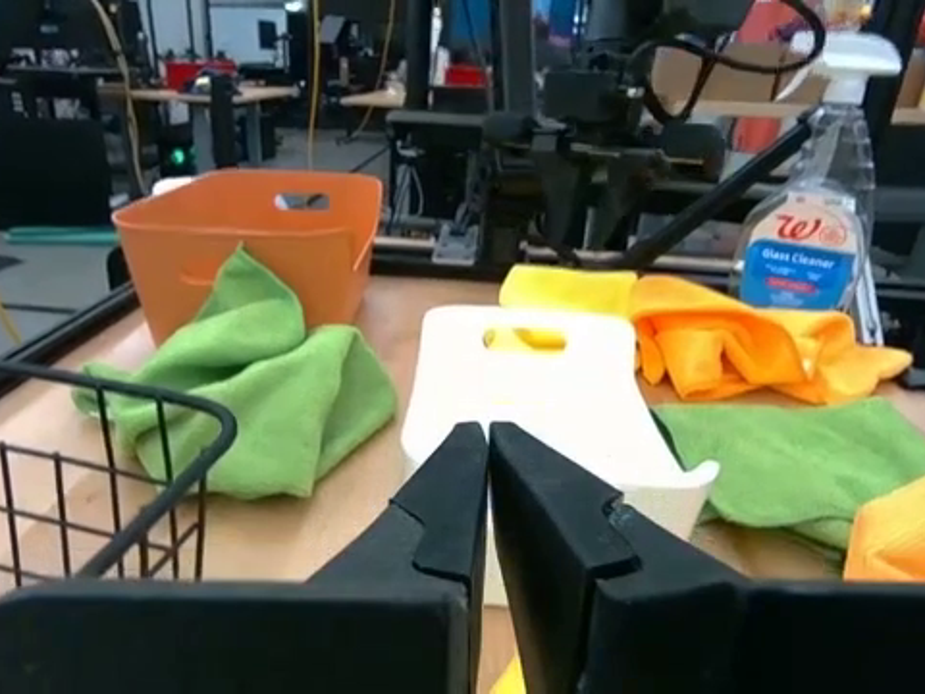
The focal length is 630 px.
Suppose the planner mirrors the frame horizontally. Which side, right or left, holds the green towel located at 299,384? Right
If the camera swivels sideways, in which direction, left or right, is the orange tub located at 166,232 lost before it is ever centred? Right
